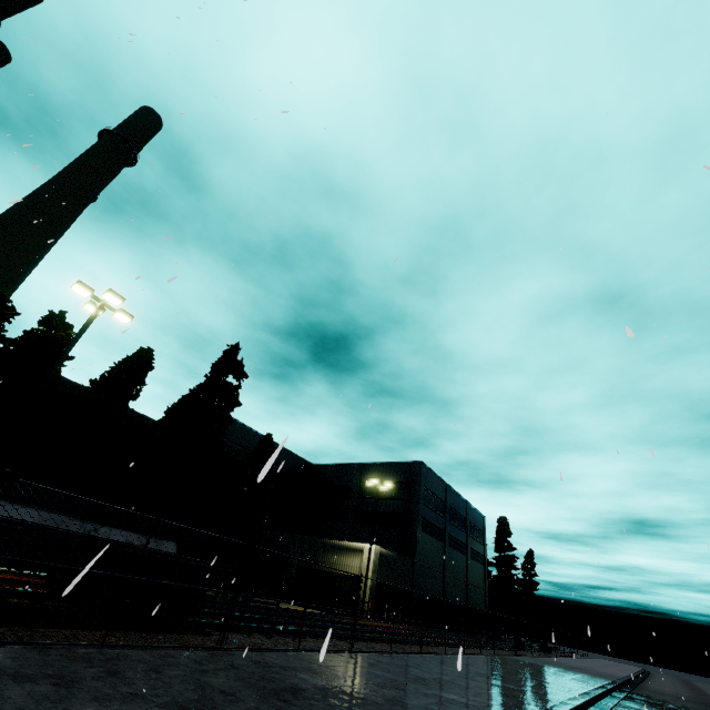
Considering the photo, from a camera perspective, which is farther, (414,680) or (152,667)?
(414,680)

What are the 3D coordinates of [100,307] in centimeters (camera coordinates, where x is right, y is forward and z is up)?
(-1081, 1507, 200)

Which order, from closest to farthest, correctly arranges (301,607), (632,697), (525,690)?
(525,690) < (632,697) < (301,607)

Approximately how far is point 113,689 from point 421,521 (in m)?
37.2

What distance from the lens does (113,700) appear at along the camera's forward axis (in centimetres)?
393

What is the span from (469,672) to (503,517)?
226 feet

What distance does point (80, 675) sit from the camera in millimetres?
4461

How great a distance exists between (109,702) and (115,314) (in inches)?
601

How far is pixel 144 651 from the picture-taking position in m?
6.11

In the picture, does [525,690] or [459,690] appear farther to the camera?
[525,690]

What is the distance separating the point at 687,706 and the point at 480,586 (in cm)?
3526

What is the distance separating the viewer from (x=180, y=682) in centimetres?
493

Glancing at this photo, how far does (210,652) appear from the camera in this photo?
22.9 ft

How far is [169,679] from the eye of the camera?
498 cm

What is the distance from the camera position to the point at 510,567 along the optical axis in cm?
6531

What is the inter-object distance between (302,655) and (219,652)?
250 cm

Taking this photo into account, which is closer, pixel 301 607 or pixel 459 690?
pixel 459 690

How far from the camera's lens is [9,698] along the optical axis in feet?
11.4

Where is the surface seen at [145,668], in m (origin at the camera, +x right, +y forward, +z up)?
(-3.09, 5.24, -4.63)

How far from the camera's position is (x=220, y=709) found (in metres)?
4.29

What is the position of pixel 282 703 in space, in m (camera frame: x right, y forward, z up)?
(-1.01, 4.94, -4.86)

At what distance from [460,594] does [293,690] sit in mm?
46596

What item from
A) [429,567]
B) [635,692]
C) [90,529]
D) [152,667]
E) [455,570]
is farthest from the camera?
[455,570]
